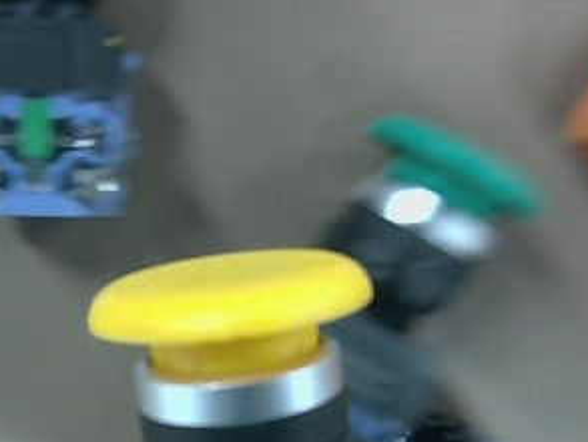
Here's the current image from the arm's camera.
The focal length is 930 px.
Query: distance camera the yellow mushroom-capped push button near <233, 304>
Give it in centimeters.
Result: I'd estimate 13 centimeters.
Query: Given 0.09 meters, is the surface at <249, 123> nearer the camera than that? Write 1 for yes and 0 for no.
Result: 0
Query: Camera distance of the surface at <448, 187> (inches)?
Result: Maybe 7 inches.
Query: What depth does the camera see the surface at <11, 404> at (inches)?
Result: Around 8 inches.
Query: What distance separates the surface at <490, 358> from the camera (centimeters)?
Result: It's about 22 centimeters away.
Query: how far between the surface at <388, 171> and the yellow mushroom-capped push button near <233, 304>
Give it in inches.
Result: It comes to 3 inches.
